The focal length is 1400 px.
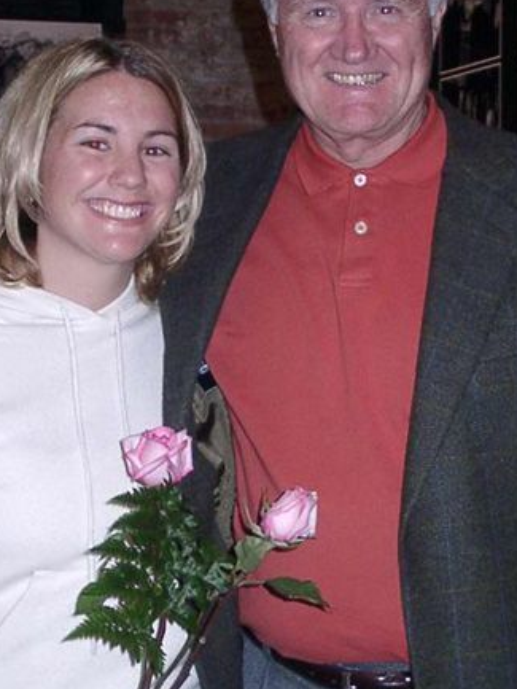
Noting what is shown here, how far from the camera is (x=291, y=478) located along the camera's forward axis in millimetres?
1847

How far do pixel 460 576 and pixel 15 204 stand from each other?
0.73 m

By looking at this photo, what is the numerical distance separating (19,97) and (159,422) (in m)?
0.45

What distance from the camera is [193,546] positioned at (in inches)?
60.1

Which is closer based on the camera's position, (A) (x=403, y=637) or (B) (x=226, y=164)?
(A) (x=403, y=637)

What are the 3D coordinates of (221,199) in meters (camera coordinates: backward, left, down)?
(-2.12, 0.05, -0.22)

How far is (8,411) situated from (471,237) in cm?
63

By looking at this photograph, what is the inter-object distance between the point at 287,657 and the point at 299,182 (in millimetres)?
687

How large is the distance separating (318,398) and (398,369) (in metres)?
0.11

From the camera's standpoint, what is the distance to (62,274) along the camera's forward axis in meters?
1.80

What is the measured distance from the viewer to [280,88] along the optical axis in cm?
598

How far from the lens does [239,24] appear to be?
614 centimetres

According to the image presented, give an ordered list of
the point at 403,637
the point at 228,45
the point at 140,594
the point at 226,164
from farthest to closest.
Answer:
the point at 228,45 → the point at 226,164 → the point at 403,637 → the point at 140,594

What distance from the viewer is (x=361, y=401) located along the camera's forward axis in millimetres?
1829

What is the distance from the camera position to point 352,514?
5.93 feet

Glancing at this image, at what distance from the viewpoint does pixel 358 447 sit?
182cm

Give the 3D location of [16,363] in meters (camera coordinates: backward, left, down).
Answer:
(-1.70, 0.29, 0.02)

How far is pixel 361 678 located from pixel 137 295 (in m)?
0.59

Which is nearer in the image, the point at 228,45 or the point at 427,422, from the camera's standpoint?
the point at 427,422

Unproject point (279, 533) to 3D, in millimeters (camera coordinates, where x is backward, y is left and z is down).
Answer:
(-1491, -22, 202)

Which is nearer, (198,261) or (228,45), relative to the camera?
(198,261)

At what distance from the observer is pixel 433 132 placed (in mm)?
1999

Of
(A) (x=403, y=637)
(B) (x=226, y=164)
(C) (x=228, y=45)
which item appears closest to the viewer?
(A) (x=403, y=637)
